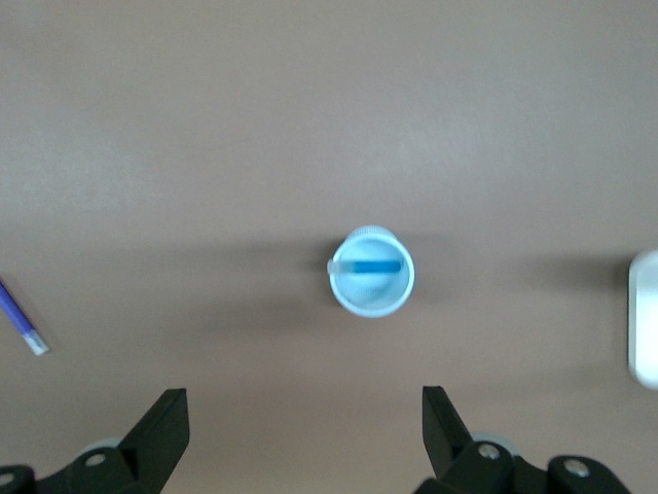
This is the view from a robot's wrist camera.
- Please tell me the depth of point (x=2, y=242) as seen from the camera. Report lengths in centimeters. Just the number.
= 55.6
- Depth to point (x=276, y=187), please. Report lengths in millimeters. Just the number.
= 516
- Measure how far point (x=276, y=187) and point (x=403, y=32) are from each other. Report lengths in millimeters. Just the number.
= 244
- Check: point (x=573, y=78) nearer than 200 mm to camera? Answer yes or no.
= no
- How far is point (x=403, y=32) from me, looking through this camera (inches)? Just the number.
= 18.7
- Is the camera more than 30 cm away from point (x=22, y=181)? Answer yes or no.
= yes
